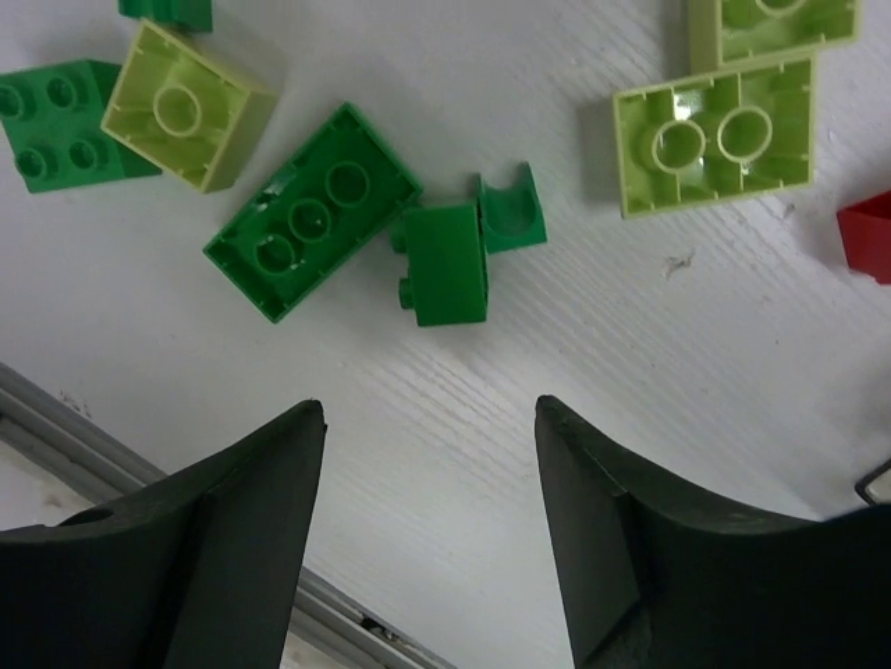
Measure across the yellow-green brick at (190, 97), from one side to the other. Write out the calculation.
True size ≈ 3.2 cm
Edges: (152, 162), (214, 58)
Size in pixels = √((214 - 152)² + (162 - 58)²) = 121 px
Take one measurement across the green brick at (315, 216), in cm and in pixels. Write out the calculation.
True size ≈ 3.2 cm
Edges: (274, 175), (353, 254)
Size in pixels = √((353 - 274)² + (254 - 175)²) = 112 px
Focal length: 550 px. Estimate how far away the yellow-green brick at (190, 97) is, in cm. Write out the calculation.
Depth = focal length · true size / size in pixels = 550 · 3.2 / 121 = 14.5 cm
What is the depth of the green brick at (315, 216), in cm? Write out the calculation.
Depth = focal length · true size / size in pixels = 550 · 3.2 / 112 = 15.7 cm
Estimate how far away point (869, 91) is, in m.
0.149
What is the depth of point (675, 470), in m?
0.195
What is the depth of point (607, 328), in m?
0.178
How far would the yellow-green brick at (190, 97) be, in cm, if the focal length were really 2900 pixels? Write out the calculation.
Depth = focal length · true size / size in pixels = 2900 · 3.2 / 121 = 76.7 cm
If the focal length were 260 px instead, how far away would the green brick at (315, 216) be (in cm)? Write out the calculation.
Depth = focal length · true size / size in pixels = 260 · 3.2 / 112 = 7.4 cm
